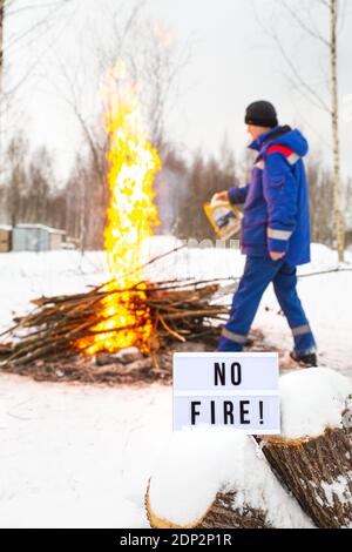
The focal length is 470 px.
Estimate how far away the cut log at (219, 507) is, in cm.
133.9
